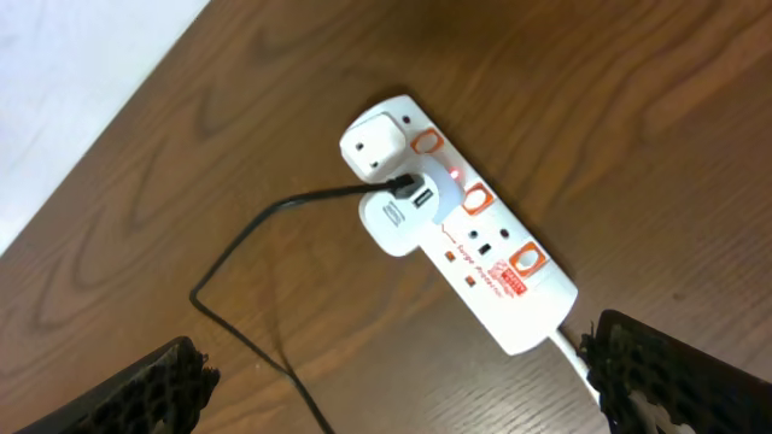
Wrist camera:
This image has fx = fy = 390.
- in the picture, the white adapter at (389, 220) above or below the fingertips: above
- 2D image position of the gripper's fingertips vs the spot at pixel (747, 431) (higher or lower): higher
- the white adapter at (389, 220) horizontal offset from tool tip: 0.3 centimeters right
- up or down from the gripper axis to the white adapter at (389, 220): down
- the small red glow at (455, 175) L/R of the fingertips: right
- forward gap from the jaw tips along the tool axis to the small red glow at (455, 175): 19.6 centimeters
